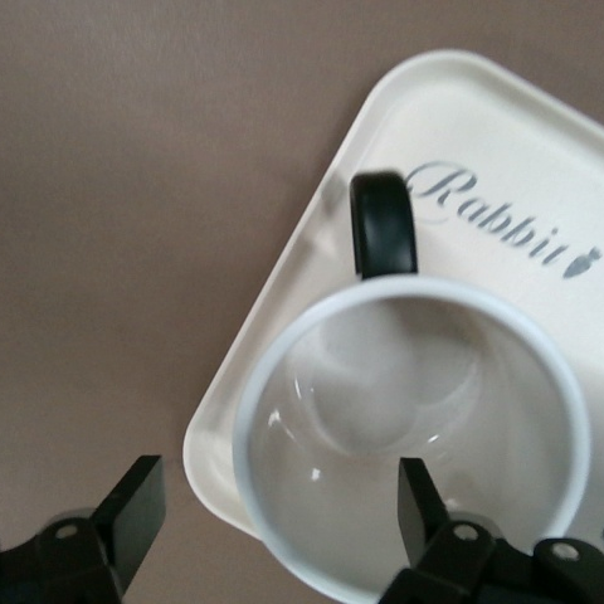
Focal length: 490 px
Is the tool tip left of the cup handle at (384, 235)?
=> Yes
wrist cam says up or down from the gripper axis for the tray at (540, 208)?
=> Up
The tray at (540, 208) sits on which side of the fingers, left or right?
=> Right
